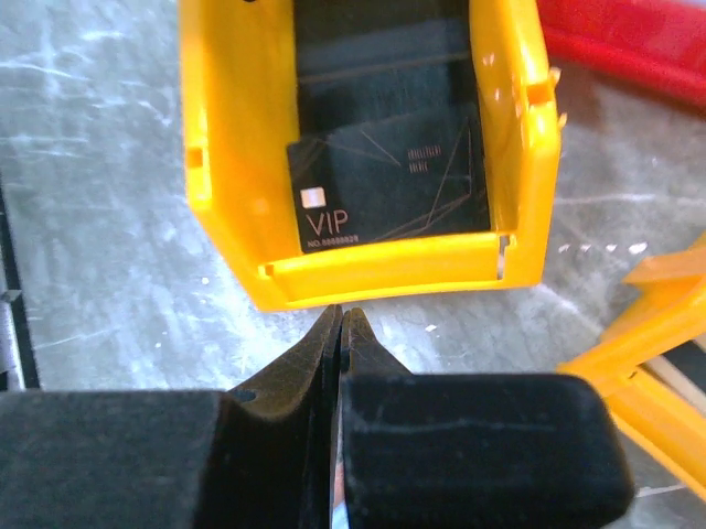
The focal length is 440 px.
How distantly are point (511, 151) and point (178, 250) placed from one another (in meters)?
0.178

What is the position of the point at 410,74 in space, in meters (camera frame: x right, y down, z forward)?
(0.023, -0.089, 0.204)

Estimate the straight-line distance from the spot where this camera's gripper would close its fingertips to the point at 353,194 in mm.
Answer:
73

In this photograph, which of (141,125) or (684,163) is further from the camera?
(141,125)

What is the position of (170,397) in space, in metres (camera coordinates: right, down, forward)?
(-0.015, 0.011, 0.033)

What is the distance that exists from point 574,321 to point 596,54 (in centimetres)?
11.1

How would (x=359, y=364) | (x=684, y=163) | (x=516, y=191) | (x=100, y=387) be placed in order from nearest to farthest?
(x=359, y=364)
(x=516, y=191)
(x=684, y=163)
(x=100, y=387)

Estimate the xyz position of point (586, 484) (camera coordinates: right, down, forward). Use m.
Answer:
(0.015, 0.015, 0.029)

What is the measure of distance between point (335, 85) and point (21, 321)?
23.0 centimetres

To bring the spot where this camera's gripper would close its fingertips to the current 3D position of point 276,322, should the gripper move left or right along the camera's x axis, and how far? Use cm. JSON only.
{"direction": "left", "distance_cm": 4.0}

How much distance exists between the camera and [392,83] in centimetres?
20.6

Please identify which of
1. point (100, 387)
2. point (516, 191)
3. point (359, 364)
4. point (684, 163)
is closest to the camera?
point (359, 364)

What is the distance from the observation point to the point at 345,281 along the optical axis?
177 mm

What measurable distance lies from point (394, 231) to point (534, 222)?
0.072m

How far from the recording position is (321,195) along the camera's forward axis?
207mm

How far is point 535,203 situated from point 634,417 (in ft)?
0.281

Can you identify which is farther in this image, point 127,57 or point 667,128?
point 127,57

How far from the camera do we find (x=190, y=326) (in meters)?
0.232

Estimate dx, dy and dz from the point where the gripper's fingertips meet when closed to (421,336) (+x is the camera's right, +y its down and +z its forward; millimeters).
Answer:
(32, 19, 57)

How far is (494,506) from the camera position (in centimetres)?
2.8

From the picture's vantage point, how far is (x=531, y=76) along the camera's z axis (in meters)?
0.129

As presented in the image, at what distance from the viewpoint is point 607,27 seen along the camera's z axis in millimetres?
163

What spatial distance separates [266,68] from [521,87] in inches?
4.73

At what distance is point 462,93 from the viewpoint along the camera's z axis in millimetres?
199

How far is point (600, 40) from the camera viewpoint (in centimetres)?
16.7

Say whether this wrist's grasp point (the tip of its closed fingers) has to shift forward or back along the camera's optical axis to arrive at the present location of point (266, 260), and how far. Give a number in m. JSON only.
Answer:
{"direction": "forward", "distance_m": 0.028}
